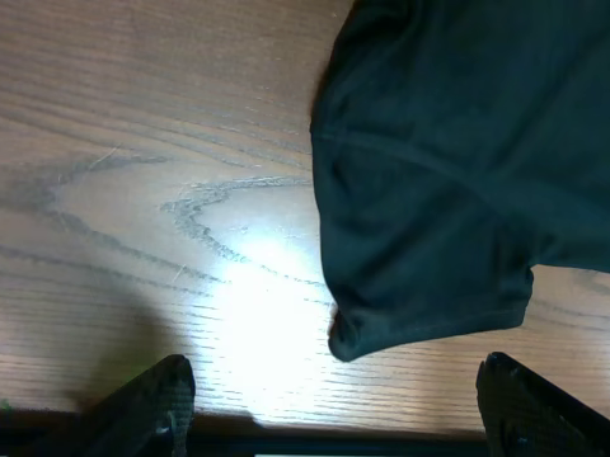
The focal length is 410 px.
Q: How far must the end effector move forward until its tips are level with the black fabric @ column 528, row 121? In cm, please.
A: Approx. 21.3 cm
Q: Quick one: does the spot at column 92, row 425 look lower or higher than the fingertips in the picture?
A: Lower
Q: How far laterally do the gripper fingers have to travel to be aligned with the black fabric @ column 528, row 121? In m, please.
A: Right: 0.130 m
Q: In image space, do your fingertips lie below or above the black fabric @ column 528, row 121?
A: Below
